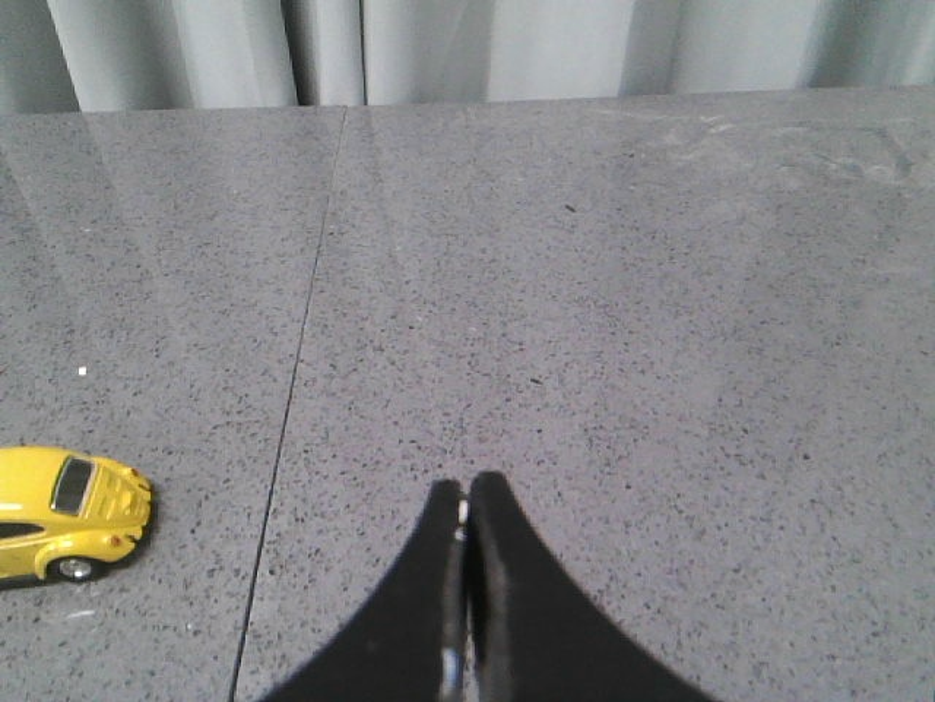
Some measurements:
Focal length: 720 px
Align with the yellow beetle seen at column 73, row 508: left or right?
left
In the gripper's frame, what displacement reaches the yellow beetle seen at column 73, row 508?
14.9 cm left, then 8.4 cm down, then 13.1 cm forward
